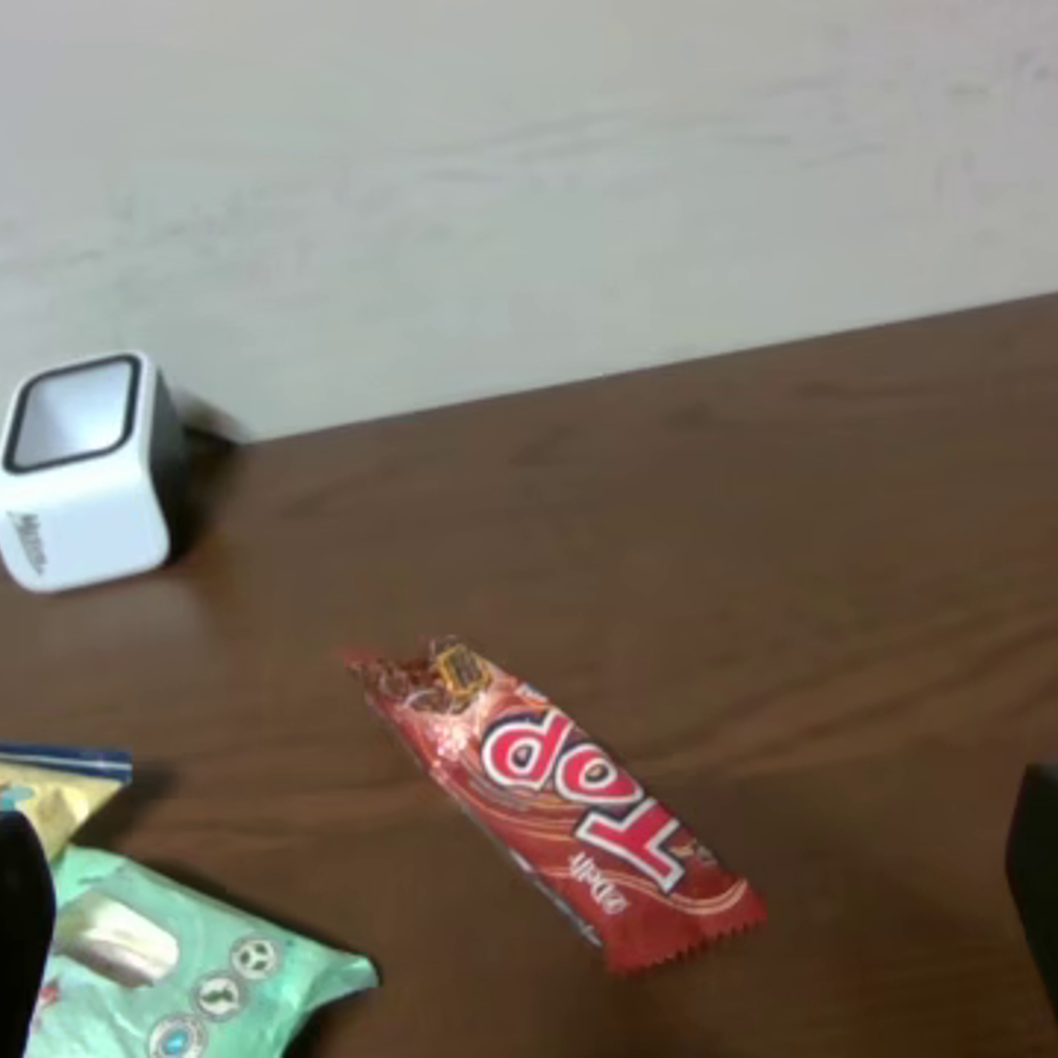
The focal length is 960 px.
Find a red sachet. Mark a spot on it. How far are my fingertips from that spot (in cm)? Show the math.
Where the fingertips would meet: at (498, 876), depth ≈ 9.5 cm
Red sachet: at (603, 847), depth ≈ 27.8 cm
Forward = object depth - fingertip depth = 27.8 - 9.5 = 18.3 cm
Right of the fingertips ≈ 3.0 cm
Down from the fingertips ≈ 5.9 cm
Distance = √(forward² + right² + down²) = √(18.3² + 3.0² + 5.9²) = 19.5 cm
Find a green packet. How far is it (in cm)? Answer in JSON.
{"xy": [186, 980], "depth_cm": 25.1}
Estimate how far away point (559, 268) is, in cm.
56.5
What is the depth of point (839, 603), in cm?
38.7
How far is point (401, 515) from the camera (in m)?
0.514
